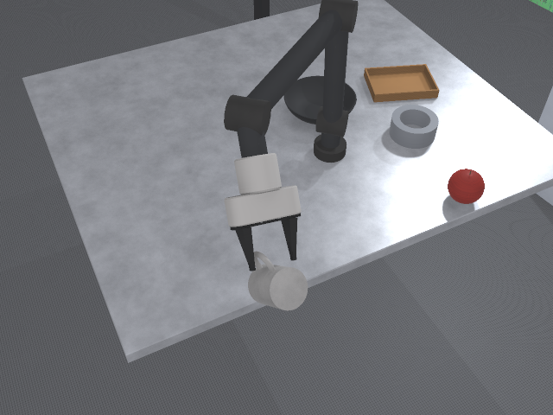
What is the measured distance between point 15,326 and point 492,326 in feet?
5.654

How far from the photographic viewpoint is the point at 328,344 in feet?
7.093

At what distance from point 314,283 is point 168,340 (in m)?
0.312

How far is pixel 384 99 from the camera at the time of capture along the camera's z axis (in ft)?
5.376

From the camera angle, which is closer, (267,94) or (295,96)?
(267,94)

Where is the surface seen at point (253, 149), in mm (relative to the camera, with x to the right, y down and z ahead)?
(-38, -98, 1026)

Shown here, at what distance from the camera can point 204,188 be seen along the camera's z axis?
1.414 m

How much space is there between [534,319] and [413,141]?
1.117m

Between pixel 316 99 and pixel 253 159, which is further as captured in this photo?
pixel 316 99

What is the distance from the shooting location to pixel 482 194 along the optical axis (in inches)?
53.24

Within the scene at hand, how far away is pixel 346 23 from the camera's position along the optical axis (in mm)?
1164

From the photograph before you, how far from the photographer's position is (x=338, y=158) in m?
1.466

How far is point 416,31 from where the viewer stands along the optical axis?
1890 mm

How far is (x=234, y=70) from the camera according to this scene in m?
1.741

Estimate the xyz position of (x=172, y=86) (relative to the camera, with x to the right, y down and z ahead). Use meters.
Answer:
(-0.287, -0.334, 1.688)

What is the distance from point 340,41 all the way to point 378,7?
868 millimetres

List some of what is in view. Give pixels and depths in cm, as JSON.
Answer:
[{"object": "mug", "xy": [276, 284], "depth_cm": 101.6}, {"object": "tray", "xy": [401, 83], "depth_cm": 169.6}]
